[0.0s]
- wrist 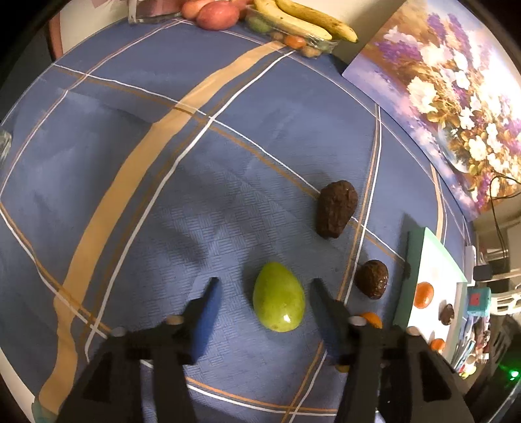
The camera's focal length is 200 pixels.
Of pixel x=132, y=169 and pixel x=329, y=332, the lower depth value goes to pixel x=329, y=332.
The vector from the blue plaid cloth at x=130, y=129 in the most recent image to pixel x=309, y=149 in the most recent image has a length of 7.4 inches.
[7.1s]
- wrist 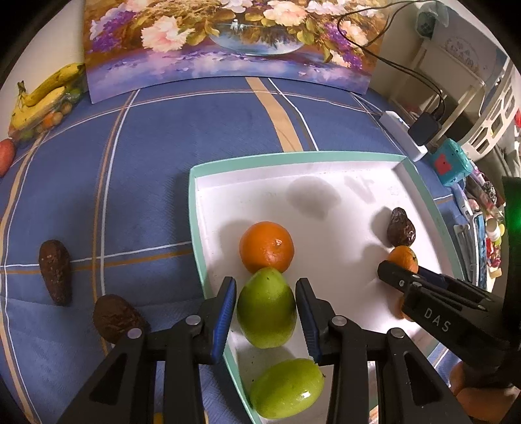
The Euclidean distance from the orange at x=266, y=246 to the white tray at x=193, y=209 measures 2.2 inches.
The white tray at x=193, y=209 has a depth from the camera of 5.2 inches.
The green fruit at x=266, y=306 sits 3.8 inches from the camera.
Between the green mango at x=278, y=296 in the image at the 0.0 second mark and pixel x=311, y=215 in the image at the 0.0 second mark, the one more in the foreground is the green mango at x=278, y=296 in the image at the 0.0 second mark.
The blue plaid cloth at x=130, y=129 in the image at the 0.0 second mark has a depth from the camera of 5.6 inches.
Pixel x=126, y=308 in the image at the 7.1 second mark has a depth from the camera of 4.0 inches.
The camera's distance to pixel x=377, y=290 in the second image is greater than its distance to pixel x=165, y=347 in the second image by 4.0 inches.
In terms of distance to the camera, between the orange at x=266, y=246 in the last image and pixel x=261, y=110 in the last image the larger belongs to pixel x=261, y=110 in the last image.
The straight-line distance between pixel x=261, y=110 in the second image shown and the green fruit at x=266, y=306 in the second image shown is 9.4 inches.
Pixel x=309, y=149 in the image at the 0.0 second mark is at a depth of 7.9 inches.
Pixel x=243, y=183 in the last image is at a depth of 7.1 inches.
